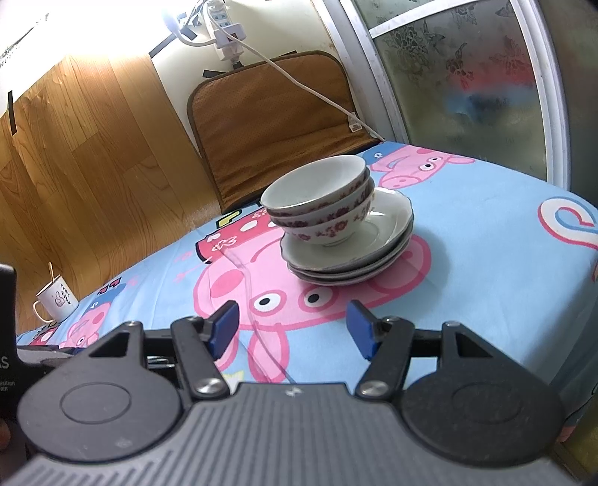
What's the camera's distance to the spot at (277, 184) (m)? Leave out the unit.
0.260

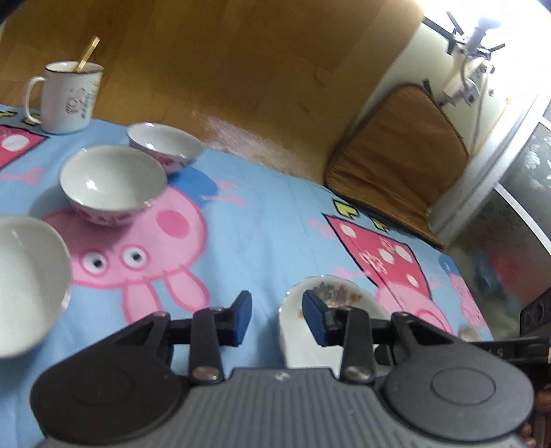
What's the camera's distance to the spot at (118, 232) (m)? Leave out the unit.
0.176

